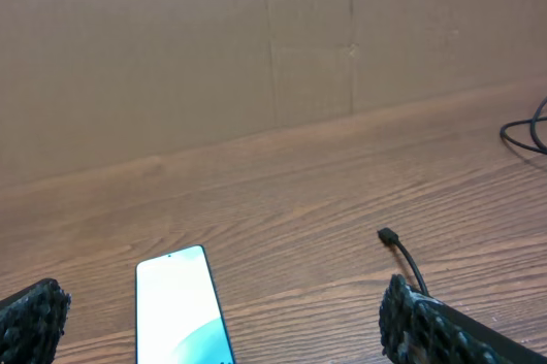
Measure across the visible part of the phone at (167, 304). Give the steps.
Actual size ≈ 7.9 cm
Edge pixels: (136, 304), (219, 304)
Size in pixels = 219 - 136 = 83 px
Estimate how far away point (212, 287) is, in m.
0.313
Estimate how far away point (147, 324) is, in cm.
29.1
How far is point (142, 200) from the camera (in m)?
0.493
